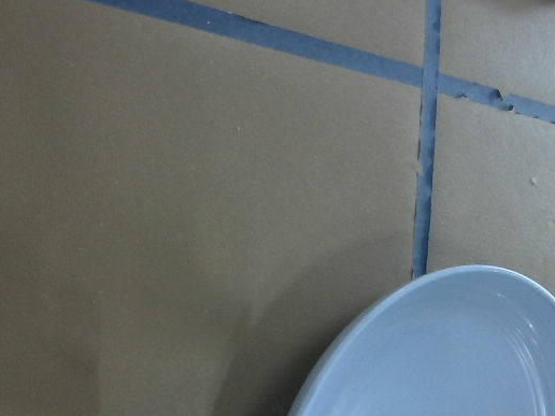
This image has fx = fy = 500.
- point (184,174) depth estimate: 18.4 cm.
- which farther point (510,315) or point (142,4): Point (510,315).
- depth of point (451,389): 23.9 cm.
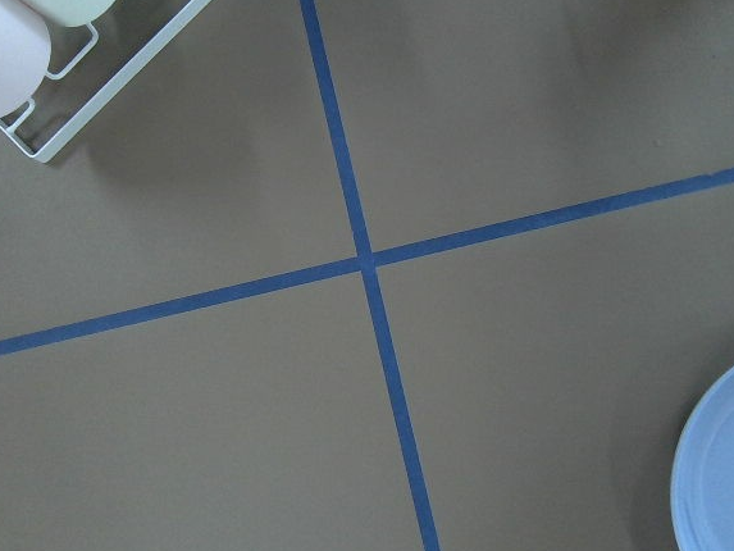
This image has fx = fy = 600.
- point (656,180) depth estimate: 39.4 cm.
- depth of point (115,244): 41.2 cm.
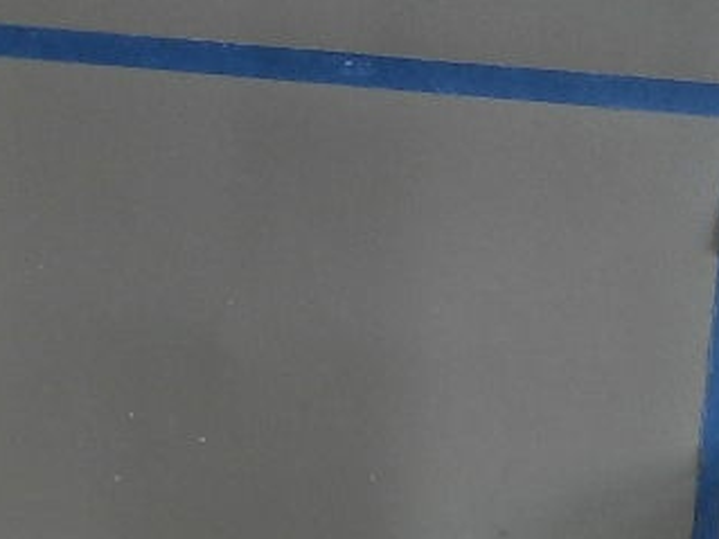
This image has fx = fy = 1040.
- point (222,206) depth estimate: 32.3 cm.
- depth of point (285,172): 32.1 cm.
